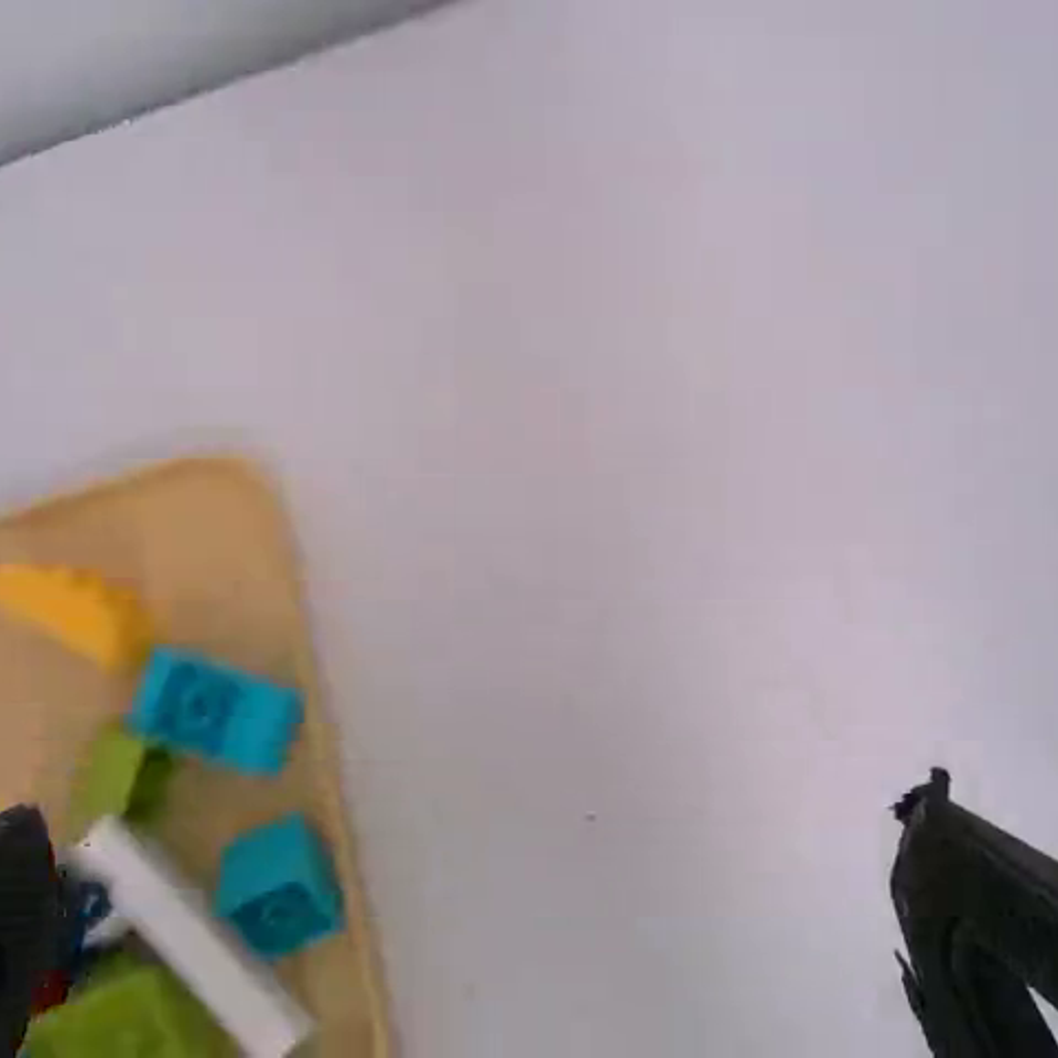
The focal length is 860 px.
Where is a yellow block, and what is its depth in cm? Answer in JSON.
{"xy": [76, 613], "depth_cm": 31.3}
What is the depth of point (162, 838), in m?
0.320
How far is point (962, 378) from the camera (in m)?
0.313
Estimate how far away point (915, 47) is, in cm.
34.2
